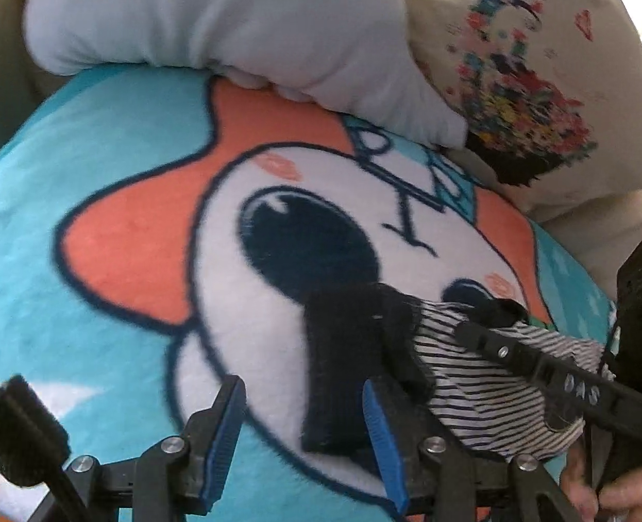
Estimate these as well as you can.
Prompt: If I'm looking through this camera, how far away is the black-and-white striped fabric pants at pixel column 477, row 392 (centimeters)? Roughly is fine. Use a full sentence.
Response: The black-and-white striped fabric pants at pixel column 477, row 392 are at a depth of 18 cm.

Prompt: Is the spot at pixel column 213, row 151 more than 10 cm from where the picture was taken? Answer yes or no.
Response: Yes.

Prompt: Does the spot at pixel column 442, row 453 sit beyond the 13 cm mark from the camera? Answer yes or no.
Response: No.

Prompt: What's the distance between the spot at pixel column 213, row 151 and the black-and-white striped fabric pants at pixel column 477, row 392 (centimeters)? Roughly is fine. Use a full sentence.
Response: Between the spot at pixel column 213, row 151 and the black-and-white striped fabric pants at pixel column 477, row 392, the distance is 25 cm.

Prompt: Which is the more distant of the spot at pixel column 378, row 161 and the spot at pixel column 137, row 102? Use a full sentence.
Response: Checking the spot at pixel column 378, row 161 against the spot at pixel column 137, row 102, the farther from the camera turns out to be the spot at pixel column 378, row 161.

